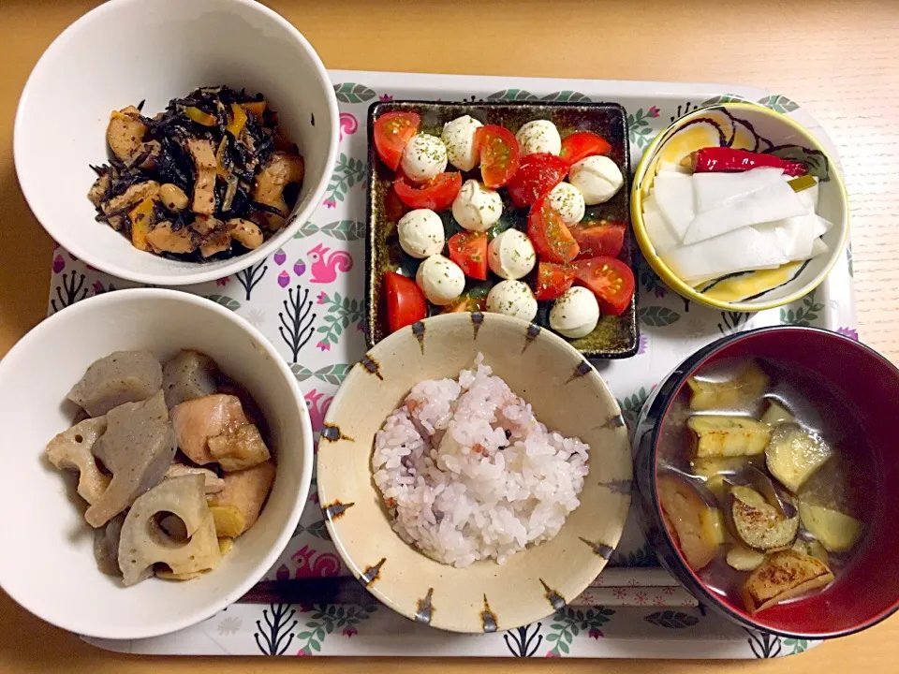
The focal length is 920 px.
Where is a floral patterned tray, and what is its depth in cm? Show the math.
Location: (336, 341)
Edges: (449, 655), (493, 82)
Apparent size = √((493 − 449)² + (655 − 82)²) = 575 px
Physical size ≈ 25.1 cm
Distance = focal length × physical size / apparent size = 920 × 25.1 / 575 = 40.2 cm
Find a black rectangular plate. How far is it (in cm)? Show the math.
Location: (509, 118)
Edges: (367, 200), (629, 208)
Apparent size = √((629 − 367)² + (208 − 200)²) = 262 px
Physical size ≈ 11.7 cm
Distance = focal length × physical size / apparent size = 920 × 11.7 / 262 = 41.1 cm
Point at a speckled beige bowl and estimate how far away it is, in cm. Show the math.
Location: (552, 405)
Edges: (473, 630), (476, 315)
Apparent size = √((476 − 473)² + (630 − 315)²) = 315 px
Physical size ≈ 12.7 cm
Distance = focal length × physical size / apparent size = 920 × 12.7 / 315 = 37.1 cm
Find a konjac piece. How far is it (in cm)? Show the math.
Location: (133, 454)
Edges: (102, 525), (160, 390)
Apparent size = √((160 − 102)² + (525 − 390)²) = 147 px
Physical size ≈ 5.2 cm
Distance = focal length × physical size / apparent size = 920 × 5.2 / 147 = 32.5 cm
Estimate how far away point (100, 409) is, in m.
0.342
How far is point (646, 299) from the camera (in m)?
0.418
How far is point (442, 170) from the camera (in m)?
0.411
